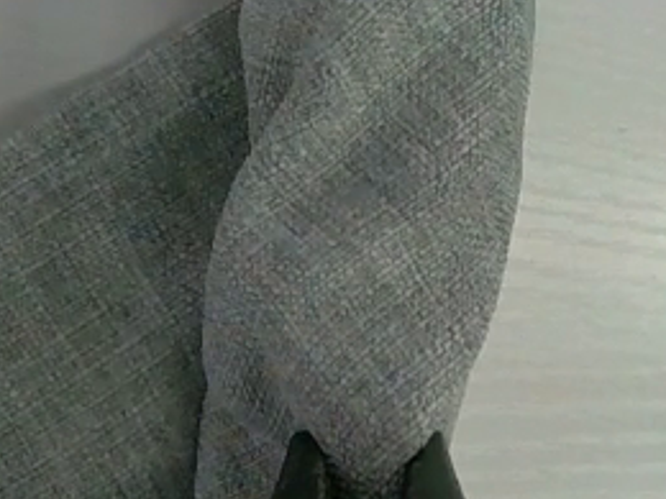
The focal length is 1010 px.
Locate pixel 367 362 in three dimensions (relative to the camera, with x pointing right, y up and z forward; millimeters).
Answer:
(5, -15, 134)

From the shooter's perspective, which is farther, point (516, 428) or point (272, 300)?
point (516, 428)

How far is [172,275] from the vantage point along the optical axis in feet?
0.50

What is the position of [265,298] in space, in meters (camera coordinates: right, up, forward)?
(-0.009, -0.007, 0.137)

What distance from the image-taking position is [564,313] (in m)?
0.18

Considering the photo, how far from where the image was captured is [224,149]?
157 mm

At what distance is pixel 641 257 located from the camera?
0.19 meters

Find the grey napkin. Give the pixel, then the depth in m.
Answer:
(377, 93), 0.145 m

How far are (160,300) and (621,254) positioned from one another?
9.0cm

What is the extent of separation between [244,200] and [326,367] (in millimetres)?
27

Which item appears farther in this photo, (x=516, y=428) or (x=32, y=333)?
(x=516, y=428)

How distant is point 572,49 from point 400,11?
0.05 metres

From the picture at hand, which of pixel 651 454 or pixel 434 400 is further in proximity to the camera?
pixel 651 454

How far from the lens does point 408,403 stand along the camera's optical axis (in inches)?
5.27

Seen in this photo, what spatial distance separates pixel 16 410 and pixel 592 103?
0.380ft

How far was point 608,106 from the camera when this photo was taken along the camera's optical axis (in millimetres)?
190

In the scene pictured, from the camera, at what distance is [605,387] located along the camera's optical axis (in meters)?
0.19

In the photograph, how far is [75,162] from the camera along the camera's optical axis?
150 millimetres
